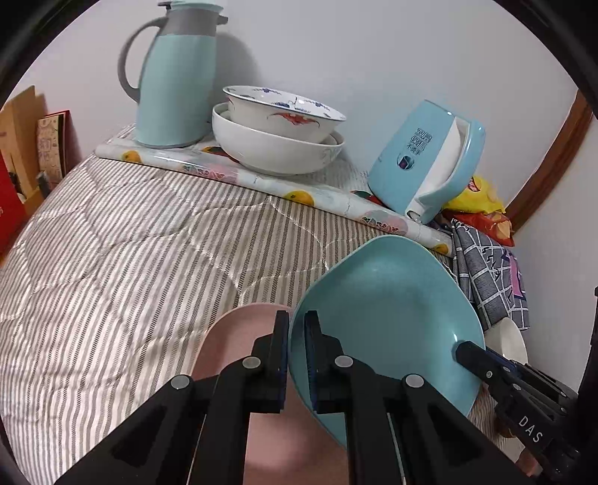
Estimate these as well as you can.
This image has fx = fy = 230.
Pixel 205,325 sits 0.17 m from the camera.
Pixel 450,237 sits 0.33 m from the camera.
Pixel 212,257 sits 0.21 m from the camera.
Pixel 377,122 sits 0.36 m from the camera.
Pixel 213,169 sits 0.26 m from the camera.
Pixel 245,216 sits 0.25 m from the camera.
